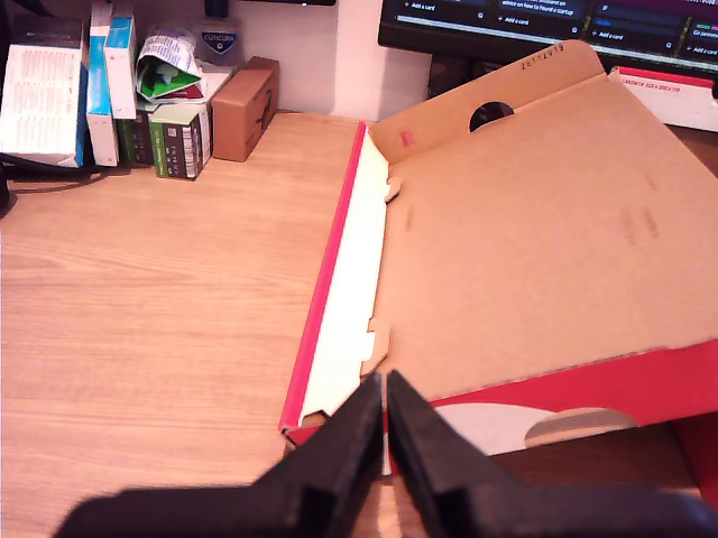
[request] Is point <347, 213> less than 0.65 meters away from where the picture was taken?
[a] No [b] Yes
[reply] [b] Yes
[request] How far back from the lens is point <20, 170>?
[a] 0.210 meters [b] 0.424 meters [c] 0.298 meters [d] 0.602 meters
[reply] [b] 0.424 meters
[request] Can you tell how much farther the camera is from point <449, 192> than from point <30, 284>?
[a] 0.142 meters [b] 0.068 meters [c] 0.033 meters
[reply] [b] 0.068 meters
[request] Distance of point <265, 318> from the lens?
[a] 2.805 meters [b] 0.317 meters [c] 0.656 meters [d] 1.357 meters
[reply] [b] 0.317 meters
[request] farther from camera: point <129, 66> than point <605, 213>?
[a] Yes [b] No
[reply] [a] Yes
[request] How far do you reckon point <265, 318> is from point <605, 213>?
[a] 0.717 meters [b] 0.386 meters [c] 0.208 meters [d] 0.112 meters
[reply] [c] 0.208 meters
